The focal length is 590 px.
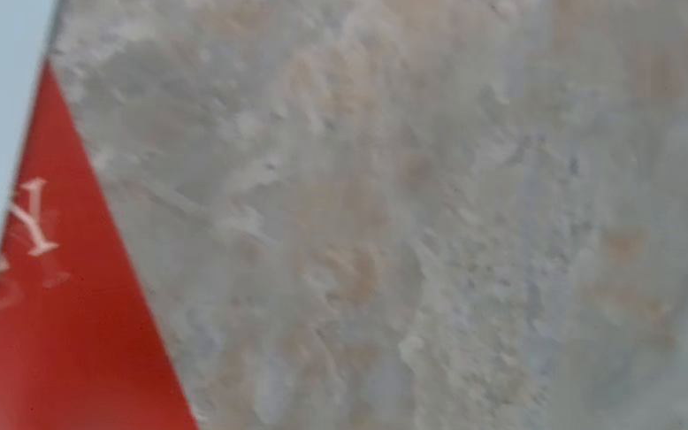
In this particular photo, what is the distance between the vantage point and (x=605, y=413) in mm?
149

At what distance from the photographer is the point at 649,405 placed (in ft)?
0.499

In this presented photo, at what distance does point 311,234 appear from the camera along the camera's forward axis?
0.409 feet

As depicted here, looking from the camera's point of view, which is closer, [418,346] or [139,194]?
[139,194]

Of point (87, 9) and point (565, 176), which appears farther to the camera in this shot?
point (565, 176)

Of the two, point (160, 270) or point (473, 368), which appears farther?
point (473, 368)

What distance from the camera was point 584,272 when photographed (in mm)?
143

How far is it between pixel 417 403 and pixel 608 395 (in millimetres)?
42

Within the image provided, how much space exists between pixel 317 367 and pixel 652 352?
0.239ft

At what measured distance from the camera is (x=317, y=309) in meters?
0.127

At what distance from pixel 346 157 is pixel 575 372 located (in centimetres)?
6.8

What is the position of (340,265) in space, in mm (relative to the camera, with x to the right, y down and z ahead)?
(-2, 10, 127)

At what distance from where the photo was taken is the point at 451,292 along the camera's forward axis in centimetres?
13.5

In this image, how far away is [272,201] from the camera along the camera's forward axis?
12.2cm

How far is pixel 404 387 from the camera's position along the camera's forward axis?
13.5 cm

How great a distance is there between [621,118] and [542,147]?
1.6cm

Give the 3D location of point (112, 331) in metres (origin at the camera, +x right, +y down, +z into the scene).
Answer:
(-0.047, 0.022, 0.113)

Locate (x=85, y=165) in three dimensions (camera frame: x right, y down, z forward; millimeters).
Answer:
(-50, -9, 109)

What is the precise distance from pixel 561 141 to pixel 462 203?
0.022 m

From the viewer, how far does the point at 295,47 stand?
0.392ft

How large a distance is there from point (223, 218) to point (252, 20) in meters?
0.036
